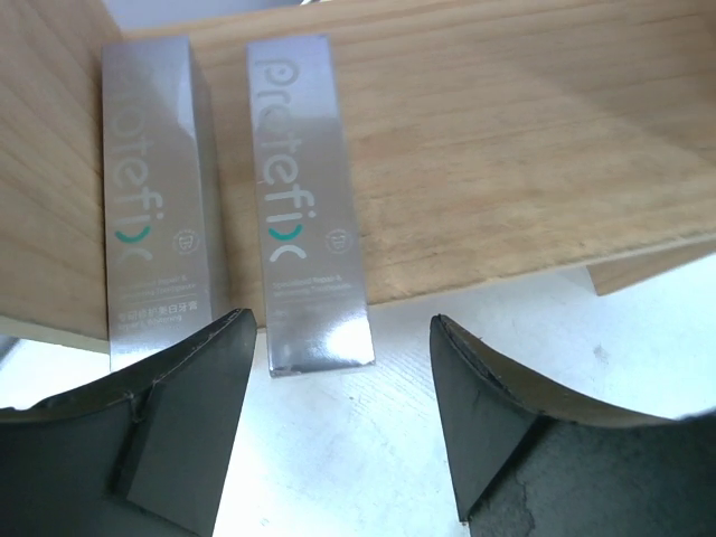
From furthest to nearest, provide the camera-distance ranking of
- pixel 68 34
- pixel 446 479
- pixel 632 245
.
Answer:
1. pixel 446 479
2. pixel 632 245
3. pixel 68 34

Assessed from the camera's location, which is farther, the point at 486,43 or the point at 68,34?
the point at 486,43

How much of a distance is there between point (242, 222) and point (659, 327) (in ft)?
1.44

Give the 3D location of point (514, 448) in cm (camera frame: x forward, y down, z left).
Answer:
(7.1, 2.8, -2.6)

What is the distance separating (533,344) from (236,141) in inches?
13.52

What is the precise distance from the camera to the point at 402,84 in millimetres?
263

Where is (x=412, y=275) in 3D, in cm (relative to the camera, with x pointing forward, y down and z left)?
(23.0, 0.1, -3.0)

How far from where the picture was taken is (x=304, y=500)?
15.47 inches

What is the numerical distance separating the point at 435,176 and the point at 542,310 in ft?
0.88

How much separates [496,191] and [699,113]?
0.14 m

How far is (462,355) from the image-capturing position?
106mm

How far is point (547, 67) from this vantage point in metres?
0.27

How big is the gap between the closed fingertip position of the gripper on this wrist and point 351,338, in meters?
0.04

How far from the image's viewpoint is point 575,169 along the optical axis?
0.824ft

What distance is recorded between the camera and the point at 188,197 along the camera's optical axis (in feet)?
0.65

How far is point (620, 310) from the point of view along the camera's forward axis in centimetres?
45.2

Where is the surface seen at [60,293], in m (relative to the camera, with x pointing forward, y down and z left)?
(0.153, 0.007, 0.104)

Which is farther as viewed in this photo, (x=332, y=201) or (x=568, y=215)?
(x=568, y=215)

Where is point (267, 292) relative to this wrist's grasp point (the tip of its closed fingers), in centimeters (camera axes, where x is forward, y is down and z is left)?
(3.8, -0.9, 3.2)

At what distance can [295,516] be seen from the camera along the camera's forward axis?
389mm

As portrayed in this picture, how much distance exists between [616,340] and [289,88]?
407 millimetres

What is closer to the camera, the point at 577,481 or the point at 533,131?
the point at 577,481

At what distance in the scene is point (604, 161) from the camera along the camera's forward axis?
253 mm

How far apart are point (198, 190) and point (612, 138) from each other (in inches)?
9.25

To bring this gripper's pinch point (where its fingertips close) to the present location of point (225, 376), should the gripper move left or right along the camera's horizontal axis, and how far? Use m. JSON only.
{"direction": "left", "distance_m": 0.030}

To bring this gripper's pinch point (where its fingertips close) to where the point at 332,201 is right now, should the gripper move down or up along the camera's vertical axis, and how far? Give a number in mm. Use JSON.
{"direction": "up", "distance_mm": 50}

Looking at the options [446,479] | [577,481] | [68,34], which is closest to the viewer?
[577,481]
